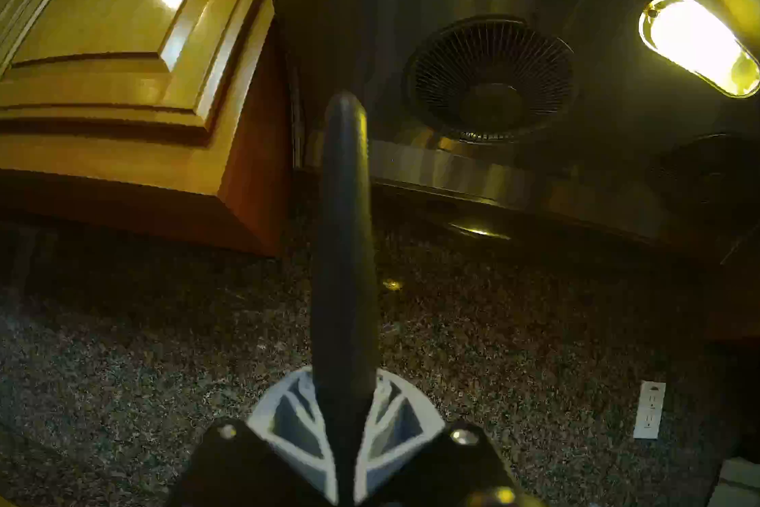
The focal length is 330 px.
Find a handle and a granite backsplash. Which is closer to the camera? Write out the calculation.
Handle: at (342, 285), depth ~ 9.7 cm
Granite backsplash: at (104, 343), depth ~ 55.5 cm
Depths: 9.7 < 55.5
Closer to the camera: handle
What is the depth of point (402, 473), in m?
0.066
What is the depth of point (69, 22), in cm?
31.7
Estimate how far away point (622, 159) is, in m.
0.430
